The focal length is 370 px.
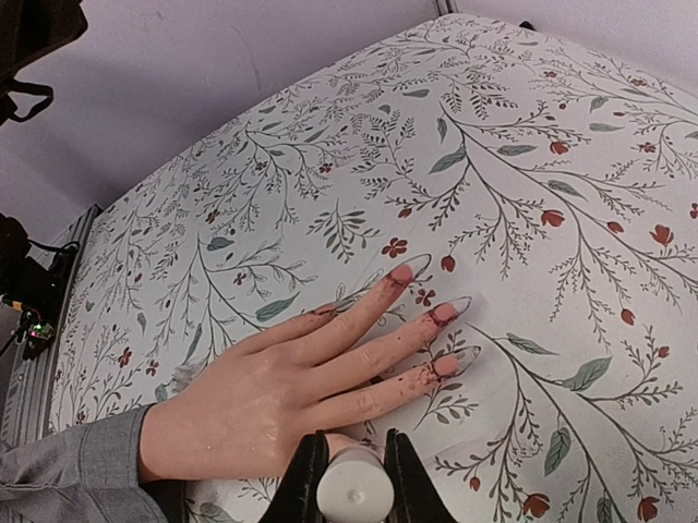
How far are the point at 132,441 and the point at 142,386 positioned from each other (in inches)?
3.64

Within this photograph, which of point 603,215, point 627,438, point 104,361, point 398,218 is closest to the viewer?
point 627,438

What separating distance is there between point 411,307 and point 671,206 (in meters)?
0.19

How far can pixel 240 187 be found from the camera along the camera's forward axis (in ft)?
1.22

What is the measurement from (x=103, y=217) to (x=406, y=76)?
1.647 feet

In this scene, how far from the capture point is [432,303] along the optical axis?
208 mm

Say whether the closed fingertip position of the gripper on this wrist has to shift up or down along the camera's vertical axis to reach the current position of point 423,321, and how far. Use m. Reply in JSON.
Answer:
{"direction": "up", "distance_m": 0.022}

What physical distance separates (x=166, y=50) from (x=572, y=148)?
0.56 meters

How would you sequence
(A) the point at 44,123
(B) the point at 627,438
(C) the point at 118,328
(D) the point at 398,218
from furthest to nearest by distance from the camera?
(A) the point at 44,123 > (C) the point at 118,328 > (D) the point at 398,218 > (B) the point at 627,438

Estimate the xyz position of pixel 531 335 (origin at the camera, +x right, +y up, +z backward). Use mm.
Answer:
(93, -39, -173)

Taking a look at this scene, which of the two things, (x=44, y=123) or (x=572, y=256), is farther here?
(x=44, y=123)

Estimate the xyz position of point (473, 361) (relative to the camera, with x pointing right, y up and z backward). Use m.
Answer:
(0.062, -0.051, -0.177)

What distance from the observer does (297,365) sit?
0.599ft

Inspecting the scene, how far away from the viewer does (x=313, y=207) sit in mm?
303

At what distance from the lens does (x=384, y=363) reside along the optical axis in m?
0.17

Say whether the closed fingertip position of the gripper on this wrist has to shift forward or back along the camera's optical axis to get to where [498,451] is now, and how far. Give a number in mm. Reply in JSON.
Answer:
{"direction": "forward", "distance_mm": 51}

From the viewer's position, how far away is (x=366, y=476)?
7.0 cm

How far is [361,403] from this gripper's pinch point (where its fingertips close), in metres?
0.07

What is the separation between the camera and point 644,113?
230 mm

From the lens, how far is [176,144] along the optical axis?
1.864ft

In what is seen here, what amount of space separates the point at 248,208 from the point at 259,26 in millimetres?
355

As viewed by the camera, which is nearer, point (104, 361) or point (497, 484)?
point (497, 484)

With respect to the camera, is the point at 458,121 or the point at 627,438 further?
the point at 458,121

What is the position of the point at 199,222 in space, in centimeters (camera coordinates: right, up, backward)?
(-15.6, 3.8, -36.1)

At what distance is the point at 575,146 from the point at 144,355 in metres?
0.38

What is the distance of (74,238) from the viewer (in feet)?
1.70

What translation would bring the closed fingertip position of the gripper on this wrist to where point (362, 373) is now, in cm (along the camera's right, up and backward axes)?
(0.4, -0.3, -8.1)
